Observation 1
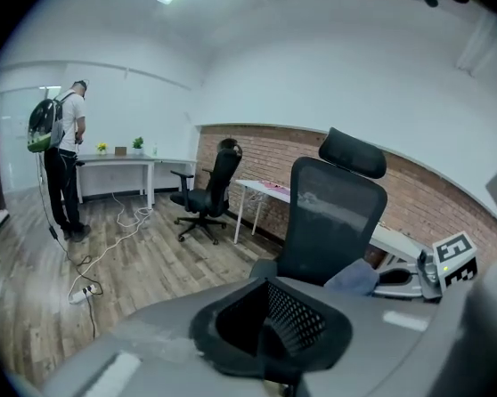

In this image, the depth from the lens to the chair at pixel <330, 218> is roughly 0.5 meters.
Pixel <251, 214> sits 1.9 meters from the camera.
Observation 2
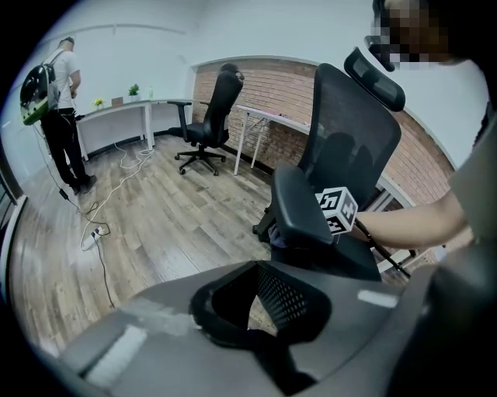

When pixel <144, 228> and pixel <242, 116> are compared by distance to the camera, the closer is pixel <144, 228>.
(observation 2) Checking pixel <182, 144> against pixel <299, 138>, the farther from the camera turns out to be pixel <182, 144>.
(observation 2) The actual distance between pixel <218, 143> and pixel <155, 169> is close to 0.8 meters.
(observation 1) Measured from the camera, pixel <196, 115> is 2.3 meters away.
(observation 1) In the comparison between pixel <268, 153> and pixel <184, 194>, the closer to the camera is pixel <184, 194>.
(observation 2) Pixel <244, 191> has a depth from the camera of 1.2 meters.
